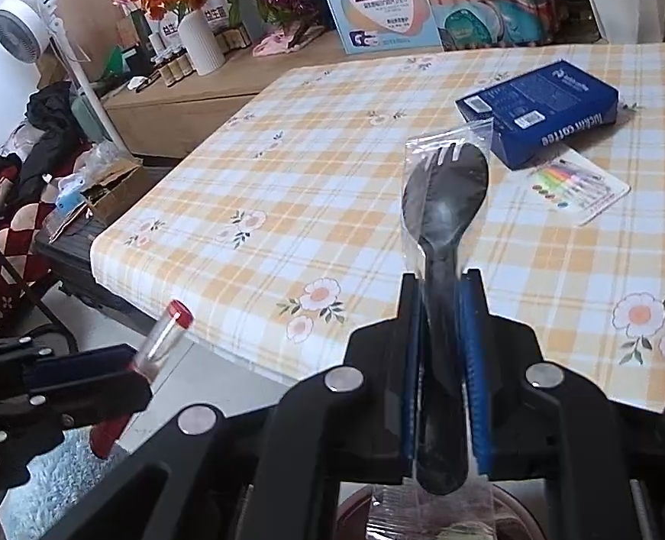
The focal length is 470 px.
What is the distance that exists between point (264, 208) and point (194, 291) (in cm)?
13.9

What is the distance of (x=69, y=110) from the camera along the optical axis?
172.0cm

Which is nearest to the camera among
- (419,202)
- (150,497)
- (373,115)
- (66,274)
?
(150,497)

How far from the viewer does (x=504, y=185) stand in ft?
1.424

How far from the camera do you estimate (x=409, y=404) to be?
0.269 ft

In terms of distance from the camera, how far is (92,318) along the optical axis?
1488 millimetres

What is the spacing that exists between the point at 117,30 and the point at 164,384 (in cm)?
164.1

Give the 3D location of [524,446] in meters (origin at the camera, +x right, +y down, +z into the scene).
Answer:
(0.030, 0.031, 0.071)

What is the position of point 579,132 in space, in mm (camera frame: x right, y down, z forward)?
(264, -143, 440)

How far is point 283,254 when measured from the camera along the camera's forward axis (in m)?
0.493

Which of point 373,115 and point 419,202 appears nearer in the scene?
point 419,202

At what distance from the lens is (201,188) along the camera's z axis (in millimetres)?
683

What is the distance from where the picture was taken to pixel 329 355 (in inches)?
15.12

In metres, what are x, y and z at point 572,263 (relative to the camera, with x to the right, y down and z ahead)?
(0.187, 0.000, 0.339)

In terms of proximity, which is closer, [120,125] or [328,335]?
[328,335]

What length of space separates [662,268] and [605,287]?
1.94 inches

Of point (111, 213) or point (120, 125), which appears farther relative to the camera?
point (120, 125)

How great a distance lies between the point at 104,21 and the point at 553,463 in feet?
7.712

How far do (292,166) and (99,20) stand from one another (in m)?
1.835

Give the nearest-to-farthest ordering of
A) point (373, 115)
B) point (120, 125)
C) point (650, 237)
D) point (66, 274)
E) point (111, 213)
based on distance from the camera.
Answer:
1. point (650, 237)
2. point (373, 115)
3. point (111, 213)
4. point (66, 274)
5. point (120, 125)

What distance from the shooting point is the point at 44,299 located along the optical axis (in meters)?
1.734

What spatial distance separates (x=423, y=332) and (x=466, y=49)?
0.761 m

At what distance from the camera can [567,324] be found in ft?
1.008
